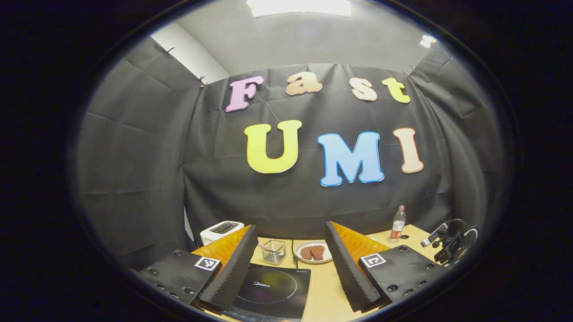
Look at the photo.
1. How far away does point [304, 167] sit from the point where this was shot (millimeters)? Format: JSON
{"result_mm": 785}
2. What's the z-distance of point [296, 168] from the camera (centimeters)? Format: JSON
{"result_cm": 79.2}
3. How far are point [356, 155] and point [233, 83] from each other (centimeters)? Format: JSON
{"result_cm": 115.1}
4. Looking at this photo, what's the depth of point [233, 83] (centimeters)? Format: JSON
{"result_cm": 99.5}
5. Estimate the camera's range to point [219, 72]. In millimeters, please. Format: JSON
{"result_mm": 1768}
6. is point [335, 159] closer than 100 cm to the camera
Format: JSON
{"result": true}
